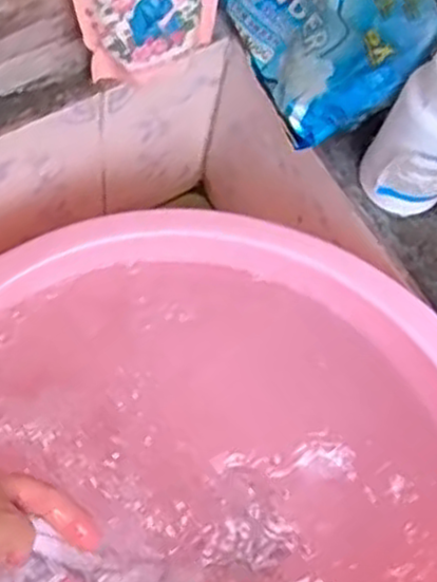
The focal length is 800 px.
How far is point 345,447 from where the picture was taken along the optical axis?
506 mm

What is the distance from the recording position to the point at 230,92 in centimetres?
64.3

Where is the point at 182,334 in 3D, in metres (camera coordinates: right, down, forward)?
(-0.025, 0.029, 0.523)

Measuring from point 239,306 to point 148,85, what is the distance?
0.176m

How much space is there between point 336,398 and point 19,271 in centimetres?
21.7

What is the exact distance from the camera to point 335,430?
1.669 feet

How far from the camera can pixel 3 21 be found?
0.502 meters

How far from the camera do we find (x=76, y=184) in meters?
0.652

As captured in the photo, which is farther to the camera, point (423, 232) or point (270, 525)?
point (423, 232)

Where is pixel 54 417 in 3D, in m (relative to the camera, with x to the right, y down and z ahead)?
(-0.100, 0.077, 0.475)

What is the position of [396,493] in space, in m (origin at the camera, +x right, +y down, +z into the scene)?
(0.109, 0.126, 0.501)

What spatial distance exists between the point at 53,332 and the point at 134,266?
7.3 centimetres

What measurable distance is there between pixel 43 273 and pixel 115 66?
15.3 centimetres

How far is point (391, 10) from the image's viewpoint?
0.488 meters

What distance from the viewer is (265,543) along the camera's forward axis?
19.28 inches

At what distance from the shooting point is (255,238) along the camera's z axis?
21.20 inches

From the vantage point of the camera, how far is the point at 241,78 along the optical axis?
0.631m

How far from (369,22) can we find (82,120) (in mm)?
208

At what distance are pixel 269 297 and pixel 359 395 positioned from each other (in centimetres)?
8.5
